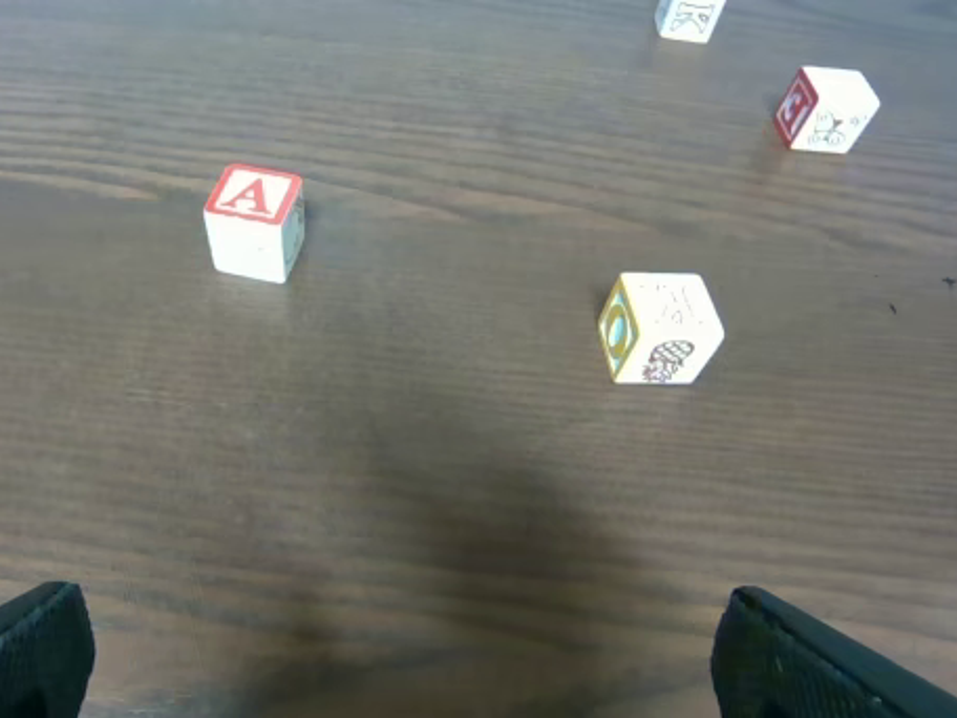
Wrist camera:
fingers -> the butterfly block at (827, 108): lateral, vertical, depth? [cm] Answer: 20.8 cm right; 4.6 cm up; 28.1 cm forward
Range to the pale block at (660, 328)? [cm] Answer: roughly 23.0 cm
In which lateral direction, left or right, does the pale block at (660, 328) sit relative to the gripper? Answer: right
